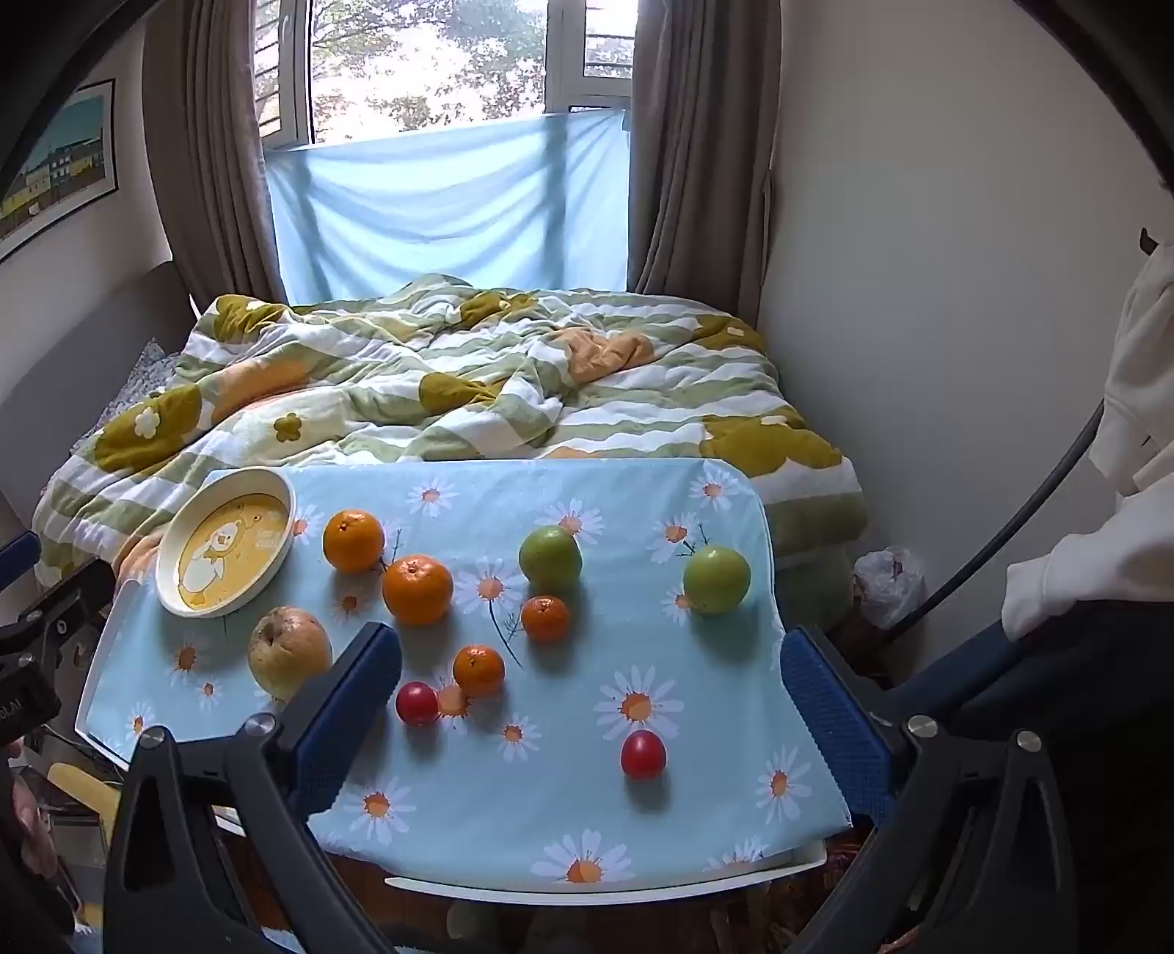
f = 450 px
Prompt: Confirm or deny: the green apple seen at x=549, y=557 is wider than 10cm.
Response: No

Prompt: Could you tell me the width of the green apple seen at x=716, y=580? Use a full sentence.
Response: A gripper closing on the green apple seen at x=716, y=580 needs an opening of about 5.3cm.

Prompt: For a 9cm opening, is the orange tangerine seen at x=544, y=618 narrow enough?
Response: Yes

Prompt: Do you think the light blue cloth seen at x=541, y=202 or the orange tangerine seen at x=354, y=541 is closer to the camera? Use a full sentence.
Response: Of the light blue cloth seen at x=541, y=202 and the orange tangerine seen at x=354, y=541, the one in front from the camera's view is the orange tangerine.

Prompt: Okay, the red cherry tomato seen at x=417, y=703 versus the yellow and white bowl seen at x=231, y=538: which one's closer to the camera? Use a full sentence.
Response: The nearer to the camera, of the red cherry tomato seen at x=417, y=703 and the yellow and white bowl seen at x=231, y=538, is the red cherry tomato.

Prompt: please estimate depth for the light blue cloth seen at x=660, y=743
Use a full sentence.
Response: In camera coordinates, the light blue cloth seen at x=660, y=743 has a depth of 26.7cm.

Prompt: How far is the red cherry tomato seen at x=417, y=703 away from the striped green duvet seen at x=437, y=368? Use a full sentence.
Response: The red cherry tomato seen at x=417, y=703 and the striped green duvet seen at x=437, y=368 sit about 86.4cm from each other.

